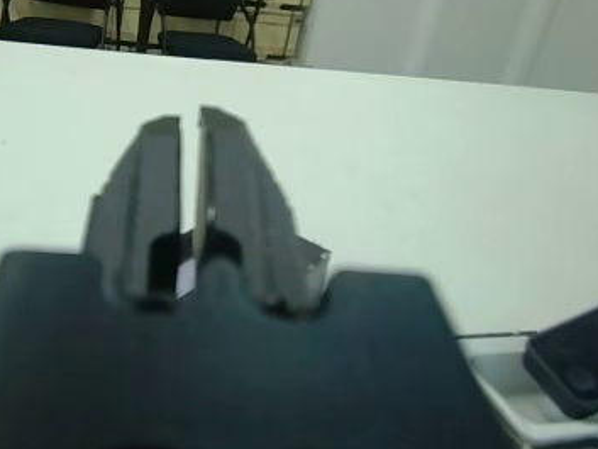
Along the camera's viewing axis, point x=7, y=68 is 46.0cm out.
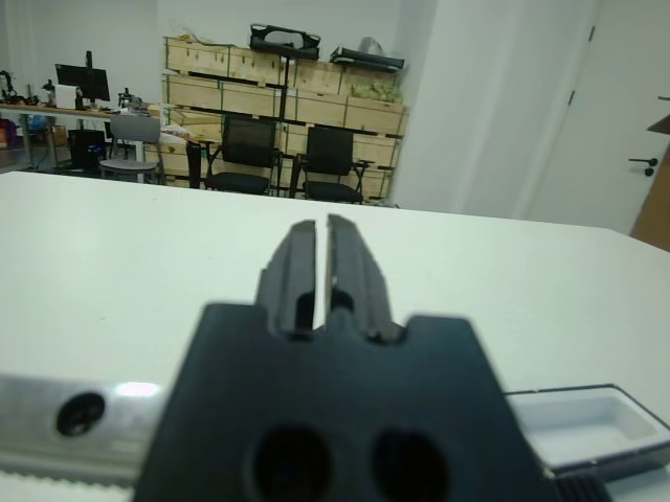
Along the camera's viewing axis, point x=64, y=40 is 321.9cm out.
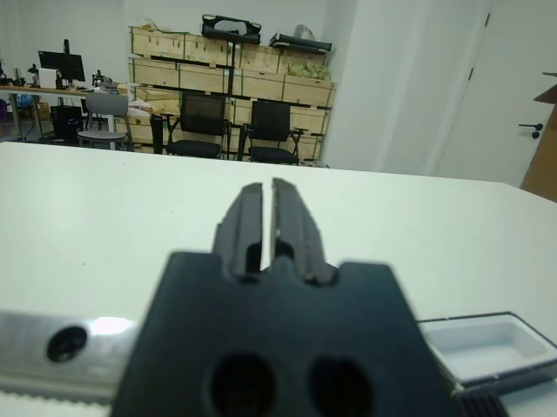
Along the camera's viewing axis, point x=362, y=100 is 263.8cm out.
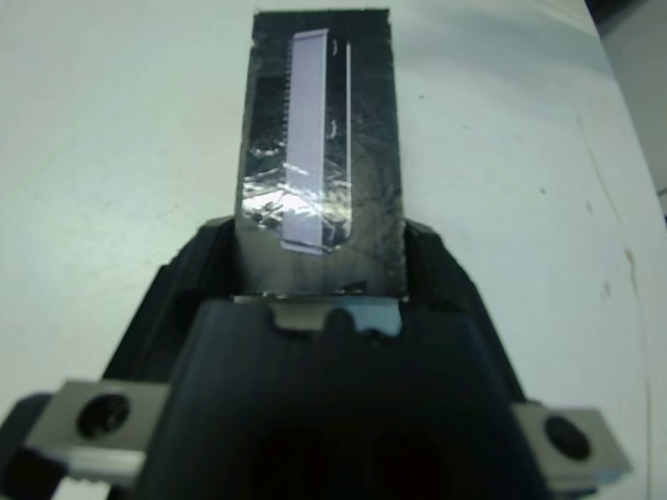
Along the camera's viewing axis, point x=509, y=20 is 20.4cm out.
